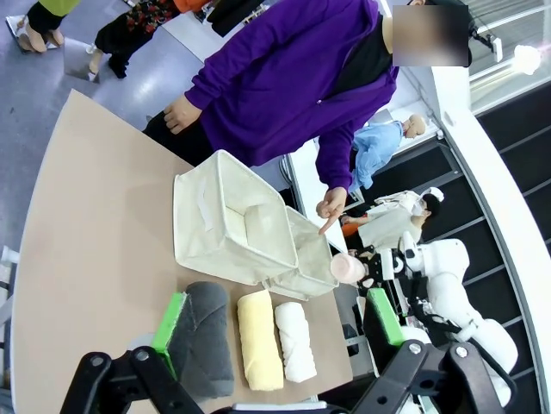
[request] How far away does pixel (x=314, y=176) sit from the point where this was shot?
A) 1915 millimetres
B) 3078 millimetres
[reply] A
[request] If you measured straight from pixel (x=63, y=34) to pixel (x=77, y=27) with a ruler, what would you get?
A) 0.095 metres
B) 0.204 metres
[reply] B
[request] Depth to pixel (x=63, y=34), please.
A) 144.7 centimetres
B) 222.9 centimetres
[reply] A
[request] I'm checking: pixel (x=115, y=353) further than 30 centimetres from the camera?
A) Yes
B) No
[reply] A
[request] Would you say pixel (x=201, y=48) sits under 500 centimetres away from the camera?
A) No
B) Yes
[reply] B
